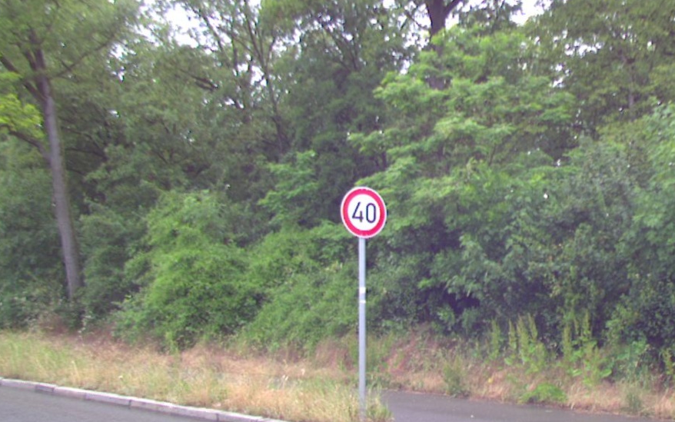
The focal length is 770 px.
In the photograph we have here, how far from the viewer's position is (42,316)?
29.9 metres

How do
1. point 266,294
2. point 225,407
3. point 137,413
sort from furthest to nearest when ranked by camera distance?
point 266,294 > point 137,413 > point 225,407

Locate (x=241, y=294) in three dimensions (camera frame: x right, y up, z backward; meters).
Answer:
(-2.52, -2.21, -21.33)

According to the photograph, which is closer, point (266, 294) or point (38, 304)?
point (266, 294)

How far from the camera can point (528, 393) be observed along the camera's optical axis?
11644 millimetres

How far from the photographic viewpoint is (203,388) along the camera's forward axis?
11.3m

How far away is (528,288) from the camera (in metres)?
14.7

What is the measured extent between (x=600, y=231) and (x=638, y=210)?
1.82m

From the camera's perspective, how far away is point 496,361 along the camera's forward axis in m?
13.0

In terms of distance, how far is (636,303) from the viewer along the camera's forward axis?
1207 centimetres

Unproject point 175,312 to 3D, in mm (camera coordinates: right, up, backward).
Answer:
(-4224, -2656, -21244)

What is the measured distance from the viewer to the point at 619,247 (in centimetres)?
1285

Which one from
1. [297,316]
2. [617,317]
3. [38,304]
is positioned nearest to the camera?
[617,317]

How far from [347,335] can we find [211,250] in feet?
21.3

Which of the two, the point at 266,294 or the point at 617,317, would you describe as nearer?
the point at 617,317

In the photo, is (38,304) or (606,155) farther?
(38,304)

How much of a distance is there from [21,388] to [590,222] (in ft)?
34.4

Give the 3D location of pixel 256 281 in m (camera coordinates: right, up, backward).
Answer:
(-2.16, -1.93, -21.71)

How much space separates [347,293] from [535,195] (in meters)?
5.29

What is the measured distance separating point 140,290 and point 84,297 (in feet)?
24.6

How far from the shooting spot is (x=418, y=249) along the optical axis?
16.1 meters

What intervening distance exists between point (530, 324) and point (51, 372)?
8.62 m

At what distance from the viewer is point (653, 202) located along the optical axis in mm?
11647
